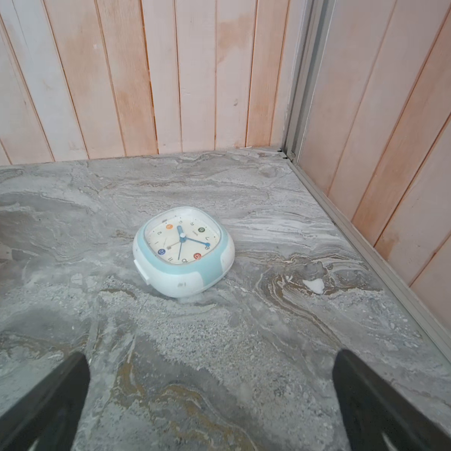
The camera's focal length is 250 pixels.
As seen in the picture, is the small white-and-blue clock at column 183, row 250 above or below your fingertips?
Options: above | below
above

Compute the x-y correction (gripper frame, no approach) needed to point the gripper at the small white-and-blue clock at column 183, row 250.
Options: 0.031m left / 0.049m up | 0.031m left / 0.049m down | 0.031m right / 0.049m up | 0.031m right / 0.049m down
0.031m left / 0.049m down

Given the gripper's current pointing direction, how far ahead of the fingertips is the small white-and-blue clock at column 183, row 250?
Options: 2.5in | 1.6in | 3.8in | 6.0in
6.0in

